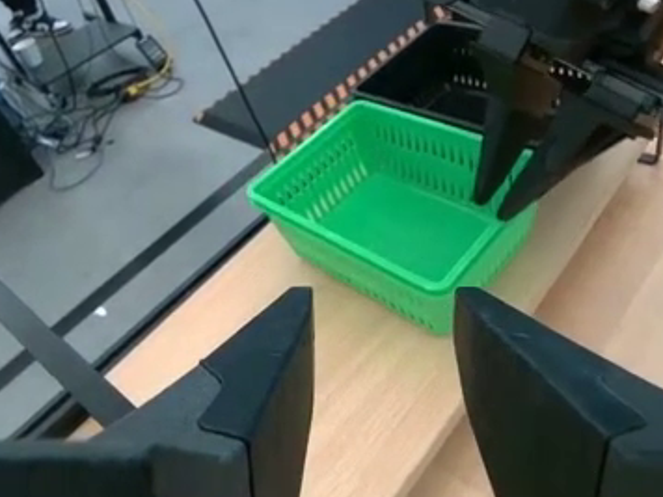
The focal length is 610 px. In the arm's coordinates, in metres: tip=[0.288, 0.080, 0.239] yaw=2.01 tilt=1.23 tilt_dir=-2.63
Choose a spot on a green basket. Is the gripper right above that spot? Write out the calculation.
Green basket: pixel (382, 214)
Spot straight below the gripper: below the picture
Offset right in the picture ≈ -0.012 m
Offset up in the picture ≈ 0.251 m
Picture right, in the arm's axes = (cos(yaw), sin(yaw)) = (cos(2.01), sin(2.01)) = (-0.425, 0.905)
Picture up, in the arm's axes = (-sin(yaw), cos(yaw)) = (-0.905, -0.425)
Move = offset right × picture right + offset up × picture up = -0.012 × (-0.425, 0.905) + 0.251 × (-0.905, -0.425) = (-0.222, -0.118) m
Target = tip + move = (0.288, 0.080) + (-0.222, -0.118) = (0.066, -0.038) m
Distance to move = √((-0.222)² + (-0.118)²) = 0.251 m
Lined up (within 0.02 m)? 0.251 ≥ 0.02, so no
